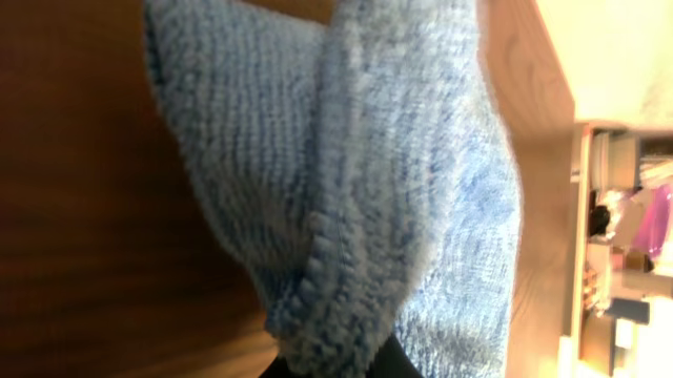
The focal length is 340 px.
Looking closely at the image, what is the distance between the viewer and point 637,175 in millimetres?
944

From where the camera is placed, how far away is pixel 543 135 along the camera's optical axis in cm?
43.4

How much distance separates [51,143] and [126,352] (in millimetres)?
45

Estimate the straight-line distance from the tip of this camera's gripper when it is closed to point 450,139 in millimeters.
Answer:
58

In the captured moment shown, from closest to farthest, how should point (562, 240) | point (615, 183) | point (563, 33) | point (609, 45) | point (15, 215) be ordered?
point (15, 215) → point (563, 33) → point (609, 45) → point (562, 240) → point (615, 183)

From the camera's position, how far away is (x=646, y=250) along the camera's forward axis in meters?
1.32

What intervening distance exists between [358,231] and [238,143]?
0.03m

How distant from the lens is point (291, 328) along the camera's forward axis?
7.0 centimetres

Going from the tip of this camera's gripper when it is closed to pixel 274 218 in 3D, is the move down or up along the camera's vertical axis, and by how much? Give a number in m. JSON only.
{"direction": "up", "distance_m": 0.027}

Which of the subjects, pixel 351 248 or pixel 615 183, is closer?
pixel 351 248

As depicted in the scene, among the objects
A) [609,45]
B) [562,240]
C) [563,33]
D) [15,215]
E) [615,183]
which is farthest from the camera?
[615,183]

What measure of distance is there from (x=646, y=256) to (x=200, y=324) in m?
1.81

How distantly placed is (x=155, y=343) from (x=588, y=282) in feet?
3.93

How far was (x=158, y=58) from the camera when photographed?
0.07 meters

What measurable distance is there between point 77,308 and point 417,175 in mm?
80

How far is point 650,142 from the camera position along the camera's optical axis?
109.8 centimetres

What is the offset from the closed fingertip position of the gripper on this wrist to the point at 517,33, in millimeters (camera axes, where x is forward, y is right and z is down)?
(217, 166, -178)

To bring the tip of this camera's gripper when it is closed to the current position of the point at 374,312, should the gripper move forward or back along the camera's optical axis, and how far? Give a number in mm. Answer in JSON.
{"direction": "back", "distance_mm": 21}

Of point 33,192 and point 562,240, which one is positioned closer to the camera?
point 33,192

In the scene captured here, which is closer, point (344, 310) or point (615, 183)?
point (344, 310)

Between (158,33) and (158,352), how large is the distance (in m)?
0.07

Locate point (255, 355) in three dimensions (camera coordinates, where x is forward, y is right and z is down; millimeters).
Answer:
(99, -25, 48)

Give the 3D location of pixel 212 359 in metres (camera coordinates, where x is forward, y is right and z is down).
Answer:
(0.089, -0.033, 0.044)

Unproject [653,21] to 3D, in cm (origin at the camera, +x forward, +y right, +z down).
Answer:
(44.7, 41.4, -22.2)

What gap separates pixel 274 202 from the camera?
78 mm

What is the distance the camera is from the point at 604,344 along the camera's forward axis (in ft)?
3.13

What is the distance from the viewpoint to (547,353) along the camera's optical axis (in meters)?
0.58
